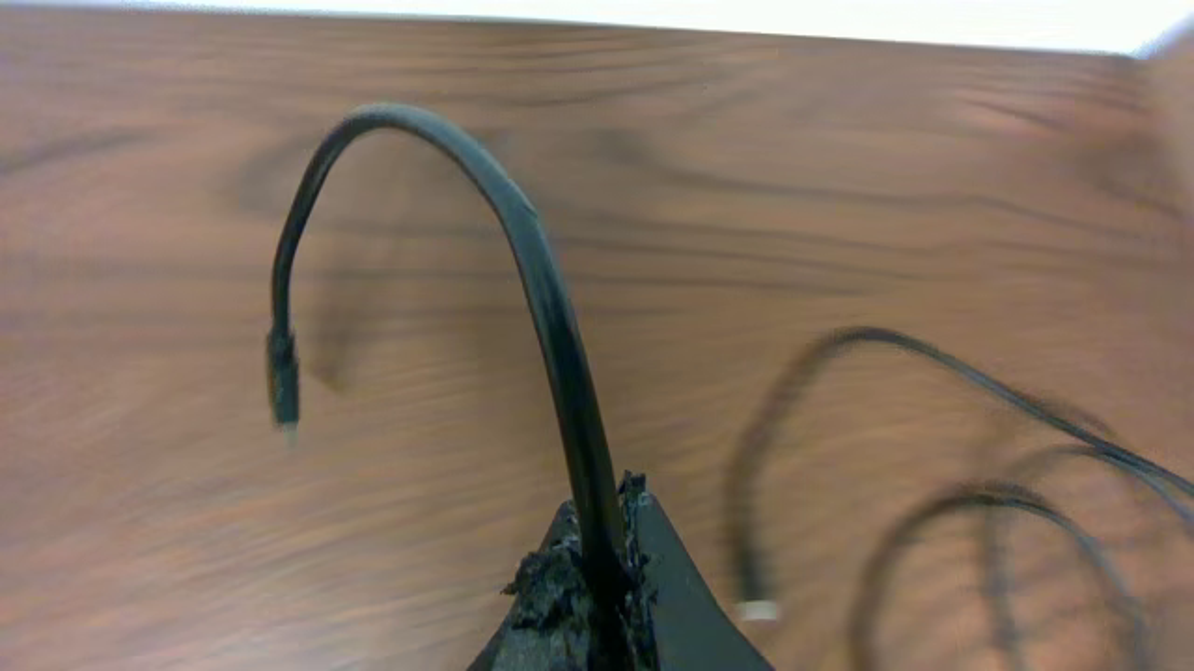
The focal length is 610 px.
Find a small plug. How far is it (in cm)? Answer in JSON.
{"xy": [280, 342], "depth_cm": 24.1}
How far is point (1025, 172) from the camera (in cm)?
37.8
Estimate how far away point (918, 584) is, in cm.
28.3
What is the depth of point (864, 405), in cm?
30.2
